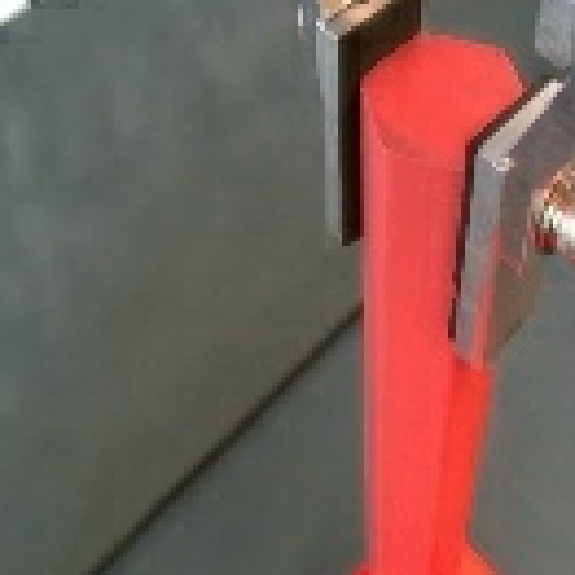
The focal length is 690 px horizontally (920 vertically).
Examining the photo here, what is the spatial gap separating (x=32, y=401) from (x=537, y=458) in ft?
0.919

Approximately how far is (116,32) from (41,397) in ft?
0.515

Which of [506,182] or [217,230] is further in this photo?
[217,230]

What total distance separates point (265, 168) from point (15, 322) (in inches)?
6.26

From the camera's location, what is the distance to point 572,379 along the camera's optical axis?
0.411 metres

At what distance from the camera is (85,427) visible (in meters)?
0.388

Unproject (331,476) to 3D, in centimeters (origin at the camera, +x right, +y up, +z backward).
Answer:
(2.6, -8.3, -39.9)

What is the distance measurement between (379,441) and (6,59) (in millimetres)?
297

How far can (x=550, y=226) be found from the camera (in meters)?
0.112

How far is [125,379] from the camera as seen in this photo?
1.307 feet

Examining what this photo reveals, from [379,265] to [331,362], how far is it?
30.8cm

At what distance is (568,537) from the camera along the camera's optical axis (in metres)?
0.352

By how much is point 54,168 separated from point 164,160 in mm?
59

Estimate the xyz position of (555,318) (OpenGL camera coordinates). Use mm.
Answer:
(178, -14, -440)

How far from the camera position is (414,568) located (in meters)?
0.201

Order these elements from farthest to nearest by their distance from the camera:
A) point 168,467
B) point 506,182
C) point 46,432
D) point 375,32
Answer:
point 168,467 → point 46,432 → point 375,32 → point 506,182

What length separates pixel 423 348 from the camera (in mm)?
146

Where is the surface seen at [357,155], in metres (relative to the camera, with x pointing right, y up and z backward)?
(0.015, 0.020, -0.143)

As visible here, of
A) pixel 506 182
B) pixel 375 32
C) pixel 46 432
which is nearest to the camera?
pixel 506 182

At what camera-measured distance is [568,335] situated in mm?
431

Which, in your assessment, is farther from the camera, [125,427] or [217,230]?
[217,230]

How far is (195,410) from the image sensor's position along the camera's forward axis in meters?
0.413

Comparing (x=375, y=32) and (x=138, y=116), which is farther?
(x=138, y=116)
